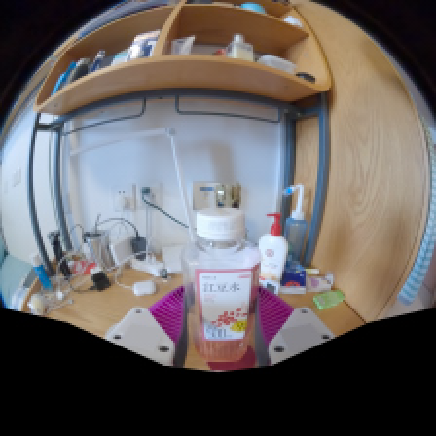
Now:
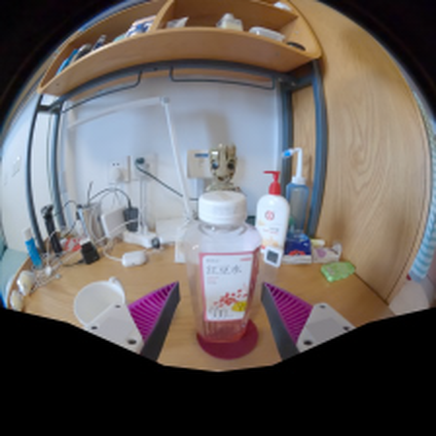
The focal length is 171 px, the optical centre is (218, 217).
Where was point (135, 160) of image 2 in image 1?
[141, 189]
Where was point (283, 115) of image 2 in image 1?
[286, 146]
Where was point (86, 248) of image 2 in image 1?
[98, 277]
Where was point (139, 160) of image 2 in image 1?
[144, 190]
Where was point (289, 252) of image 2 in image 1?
[285, 283]
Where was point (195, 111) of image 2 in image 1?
[200, 142]
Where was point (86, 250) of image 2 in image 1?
[98, 278]
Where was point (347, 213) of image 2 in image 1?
[341, 248]
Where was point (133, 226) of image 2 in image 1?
[141, 256]
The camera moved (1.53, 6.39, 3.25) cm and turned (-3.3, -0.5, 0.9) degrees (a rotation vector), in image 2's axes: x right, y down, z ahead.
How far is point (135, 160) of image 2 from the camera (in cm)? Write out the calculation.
Same point in image 1: (141, 189)
Lens distortion: too large to triangulate
Estimated depth ≈ 45.7 cm
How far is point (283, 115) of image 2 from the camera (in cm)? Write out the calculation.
Same point in image 1: (286, 146)
Lens distortion: too large to triangulate
Estimated depth ≈ 46.1 cm
